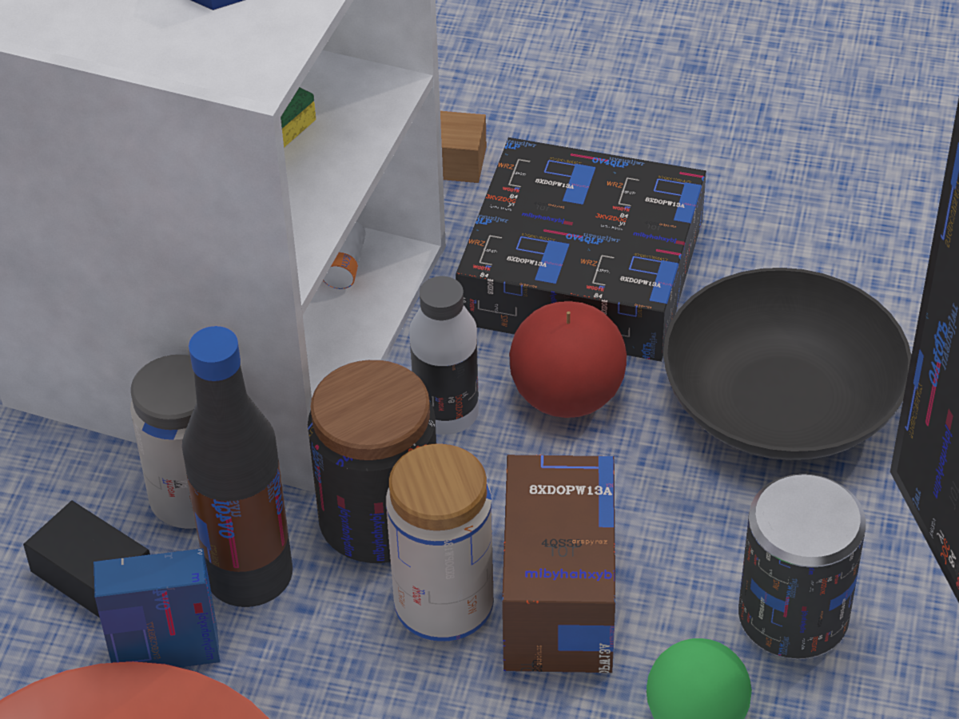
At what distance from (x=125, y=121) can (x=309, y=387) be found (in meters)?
0.239

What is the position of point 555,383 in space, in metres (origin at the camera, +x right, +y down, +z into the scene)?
(0.053, 0.017, 1.586)

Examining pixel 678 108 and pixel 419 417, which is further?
pixel 678 108

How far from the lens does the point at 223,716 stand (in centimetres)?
145.1

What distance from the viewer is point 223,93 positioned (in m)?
1.345

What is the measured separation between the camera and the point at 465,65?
190.0 cm

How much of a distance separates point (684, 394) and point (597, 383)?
0.231 ft

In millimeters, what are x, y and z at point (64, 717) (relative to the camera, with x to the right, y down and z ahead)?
(-268, 231, 1458)

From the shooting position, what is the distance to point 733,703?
1.411 m

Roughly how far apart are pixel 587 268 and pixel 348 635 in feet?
1.105

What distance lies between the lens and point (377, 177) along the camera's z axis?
1.552m

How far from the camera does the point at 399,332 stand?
1694 mm

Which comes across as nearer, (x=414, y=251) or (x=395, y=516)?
(x=395, y=516)

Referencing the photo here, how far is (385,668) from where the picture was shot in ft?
4.903

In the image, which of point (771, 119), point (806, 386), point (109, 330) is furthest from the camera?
point (771, 119)

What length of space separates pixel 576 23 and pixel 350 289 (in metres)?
0.368

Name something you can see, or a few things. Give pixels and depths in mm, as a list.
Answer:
- can [801,566]: 1414 mm
- jar [440,542]: 1421 mm

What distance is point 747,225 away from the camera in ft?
5.793
